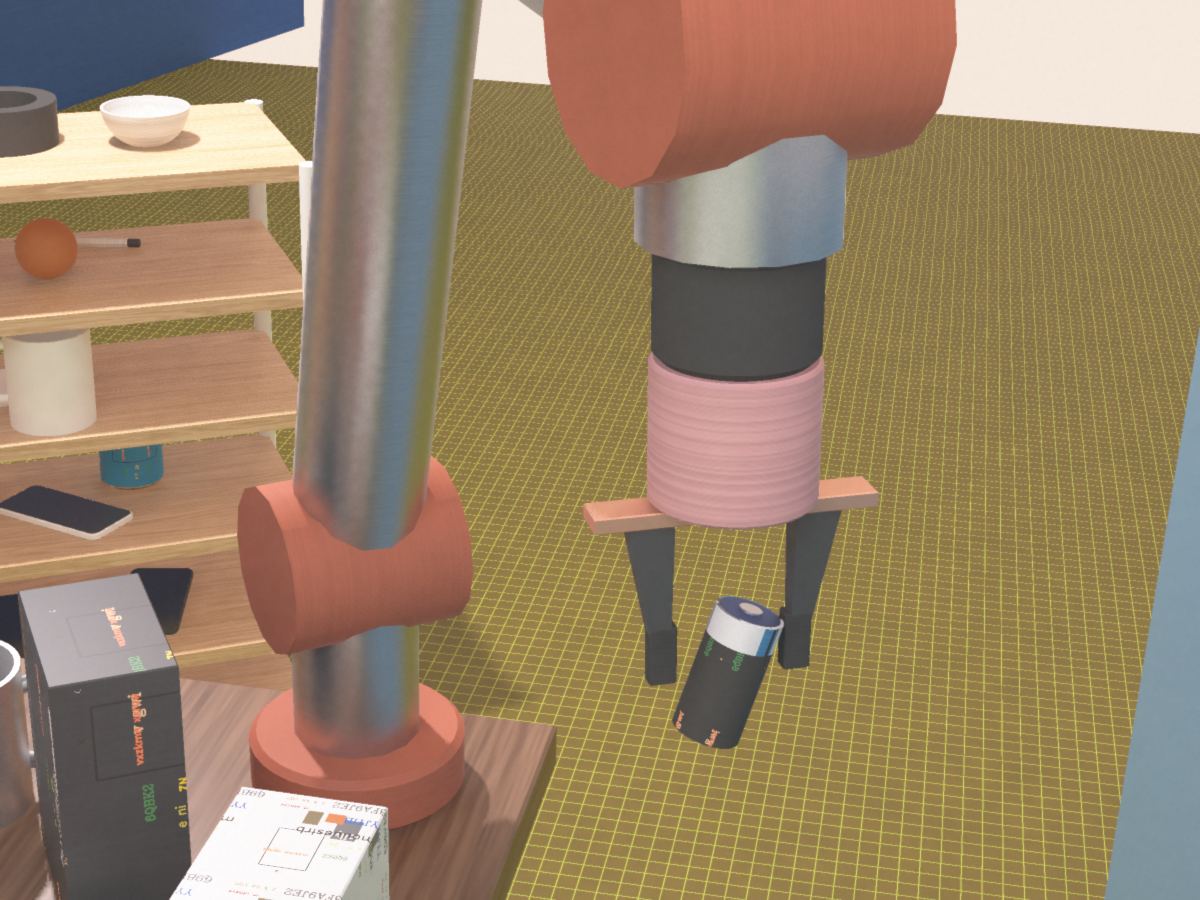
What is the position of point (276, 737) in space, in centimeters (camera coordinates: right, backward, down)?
(-18.0, -109.3, 16.0)

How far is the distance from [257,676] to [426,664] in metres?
0.221

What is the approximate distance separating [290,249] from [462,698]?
182.5 centimetres

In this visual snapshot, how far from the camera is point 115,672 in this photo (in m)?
0.922

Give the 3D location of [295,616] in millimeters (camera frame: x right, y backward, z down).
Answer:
(-156, -1008, 85)

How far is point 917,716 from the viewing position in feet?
8.170

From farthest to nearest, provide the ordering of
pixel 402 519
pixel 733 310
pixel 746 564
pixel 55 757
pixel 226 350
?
1. pixel 746 564
2. pixel 226 350
3. pixel 402 519
4. pixel 55 757
5. pixel 733 310

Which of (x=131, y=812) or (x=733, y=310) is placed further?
(x=131, y=812)

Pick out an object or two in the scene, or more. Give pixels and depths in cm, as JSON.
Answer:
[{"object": "box", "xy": [106, 740], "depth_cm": 93.1}]

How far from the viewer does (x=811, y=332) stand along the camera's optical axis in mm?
653

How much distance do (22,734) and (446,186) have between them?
0.400m

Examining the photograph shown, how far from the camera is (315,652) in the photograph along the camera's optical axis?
105.4 centimetres

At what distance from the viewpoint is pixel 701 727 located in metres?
0.712

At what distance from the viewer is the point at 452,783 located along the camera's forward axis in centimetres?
109.5

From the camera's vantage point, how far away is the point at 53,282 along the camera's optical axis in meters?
2.140

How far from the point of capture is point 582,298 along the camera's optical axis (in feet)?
12.726

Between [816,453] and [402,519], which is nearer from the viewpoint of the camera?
[816,453]

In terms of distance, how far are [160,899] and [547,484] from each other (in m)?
2.120
